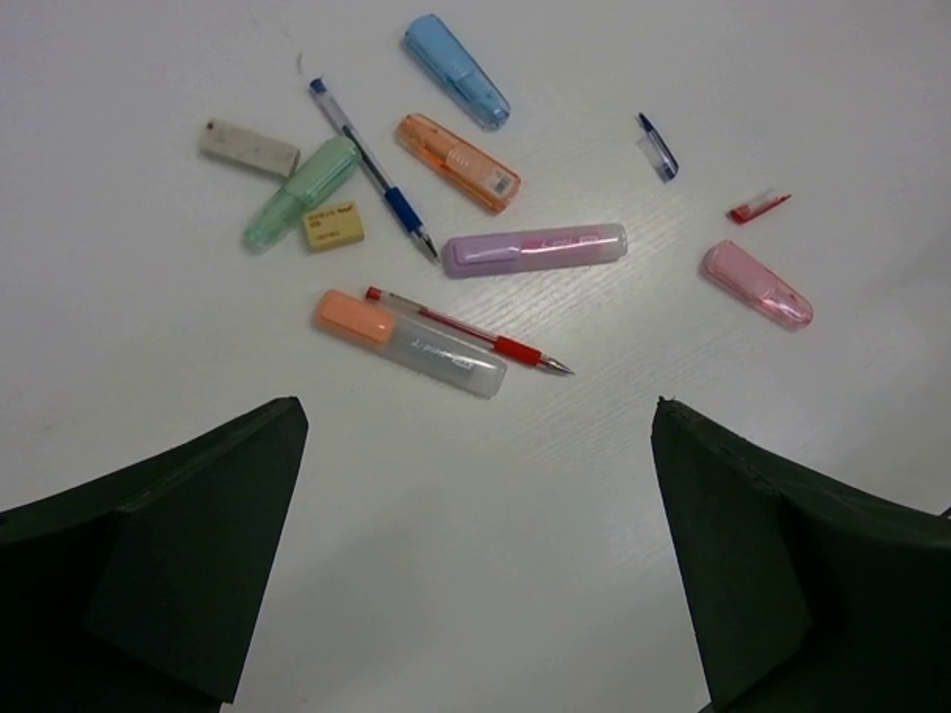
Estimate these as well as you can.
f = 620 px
Input: Suppose each object is pasted where the other one was. Is the blue marker at 455,72 now to the right or left of the pink marker at 756,285?
Output: right
Input: Should a gripper that must stay clear of the pink marker at 756,285 avoid moving right from the blue pen at 369,166, as seen by the camera?
Output: yes
Input: If x runs from the photo's left edge rightward, is the blue pen at 369,166's x minus the lilac marker at 534,249's x negative?
Output: yes
Input: To push the green marker at 302,191 toward the gripper, which side of it should your hand go on, left or right, as seen from the camera?
Output: left
Input: If the photo were rotated 90 degrees clockwise, which would be further right: the red pen at 471,332 or the blue pen at 369,166?
Output: the blue pen
